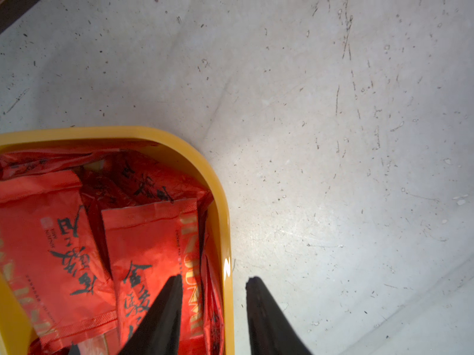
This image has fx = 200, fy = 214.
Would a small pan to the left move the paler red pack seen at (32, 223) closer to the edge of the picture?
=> no
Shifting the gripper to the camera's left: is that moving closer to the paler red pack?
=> yes
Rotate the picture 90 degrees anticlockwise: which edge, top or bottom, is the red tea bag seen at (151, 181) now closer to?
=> bottom
